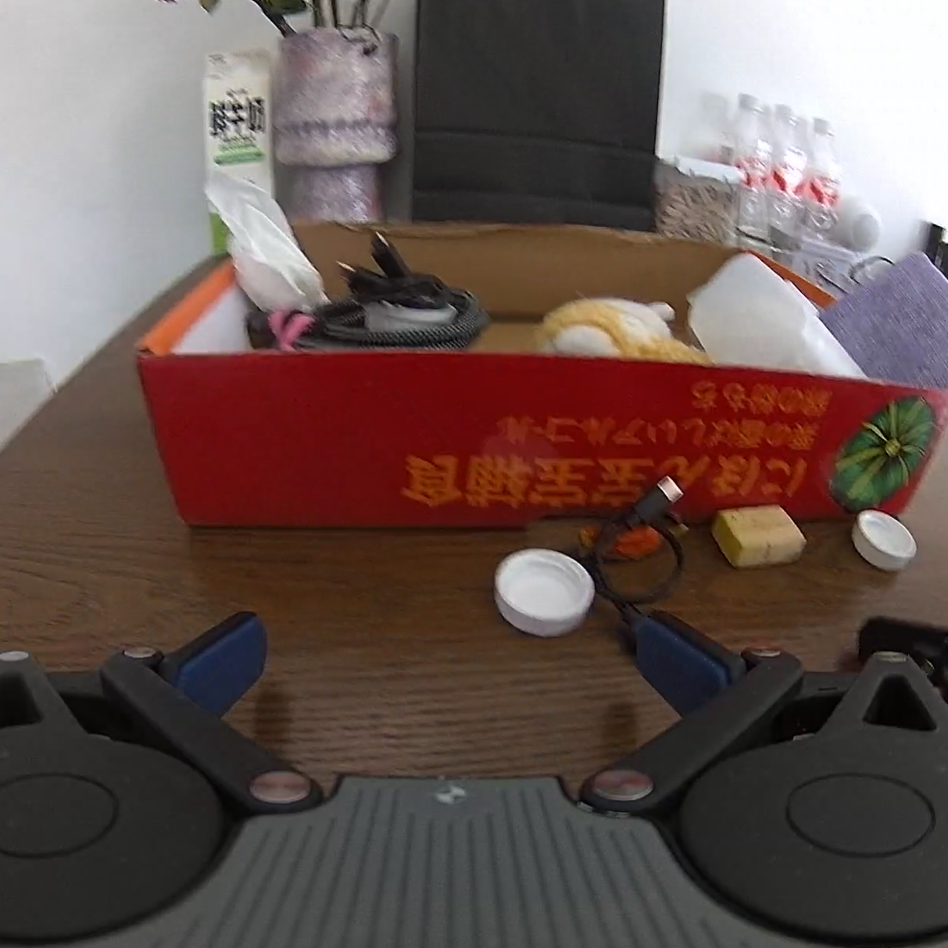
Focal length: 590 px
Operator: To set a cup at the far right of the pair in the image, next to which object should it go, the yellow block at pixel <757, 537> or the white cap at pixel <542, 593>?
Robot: the yellow block
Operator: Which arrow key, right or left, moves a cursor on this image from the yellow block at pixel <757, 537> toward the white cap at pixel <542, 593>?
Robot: left
